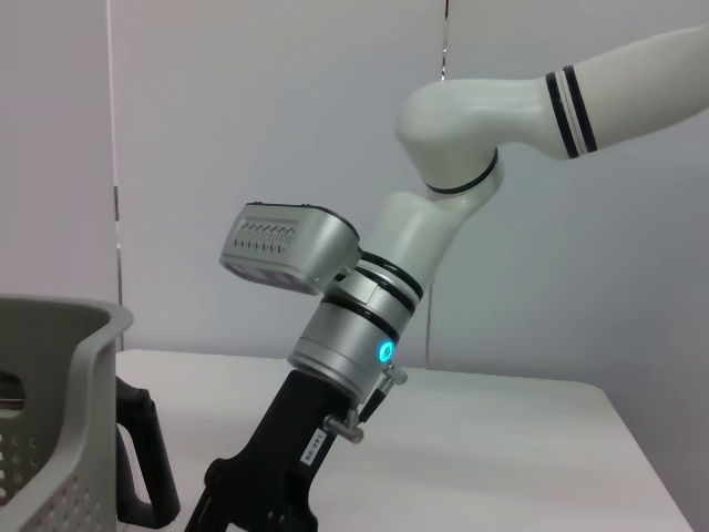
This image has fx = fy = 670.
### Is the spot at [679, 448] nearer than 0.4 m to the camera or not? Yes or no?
No.

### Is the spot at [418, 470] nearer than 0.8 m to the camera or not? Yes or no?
Yes.

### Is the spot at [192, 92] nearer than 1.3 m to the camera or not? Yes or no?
Yes.

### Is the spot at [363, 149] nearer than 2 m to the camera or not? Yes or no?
Yes.

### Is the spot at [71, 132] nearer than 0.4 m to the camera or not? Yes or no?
No.

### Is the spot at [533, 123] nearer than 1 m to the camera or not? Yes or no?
Yes.

